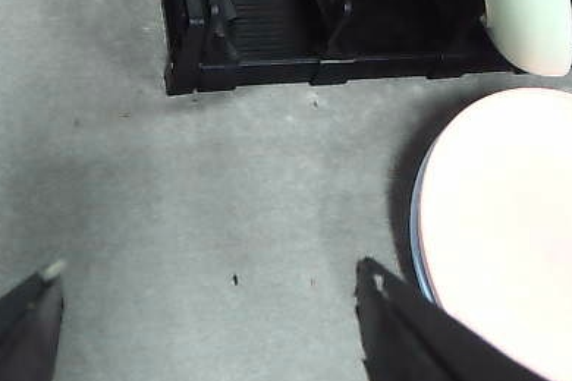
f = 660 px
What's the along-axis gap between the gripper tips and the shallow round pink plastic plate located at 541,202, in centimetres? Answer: 25.6 cm
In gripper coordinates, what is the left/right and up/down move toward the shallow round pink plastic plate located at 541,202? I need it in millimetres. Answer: 198 mm to the right and 116 mm down
